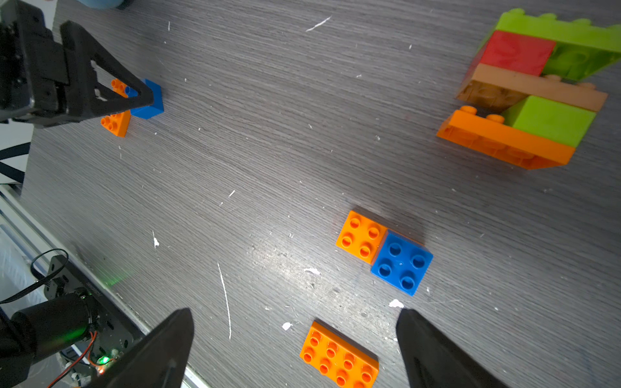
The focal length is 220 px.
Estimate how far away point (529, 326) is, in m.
0.153
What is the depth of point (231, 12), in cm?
23.2
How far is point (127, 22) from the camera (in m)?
0.287
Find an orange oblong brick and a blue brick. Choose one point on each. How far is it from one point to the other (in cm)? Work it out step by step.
Orange oblong brick: at (520, 148), depth ≈ 12.9 cm
Blue brick: at (404, 259), depth ≈ 15.3 cm
Difference across the image ≈ 8.9 cm
Depth difference = 15.3 - 12.9 = 2.4 cm
Distance = √(difference across the image² + depth difference²) = √(8.9² + 2.4²) = 9.2 cm
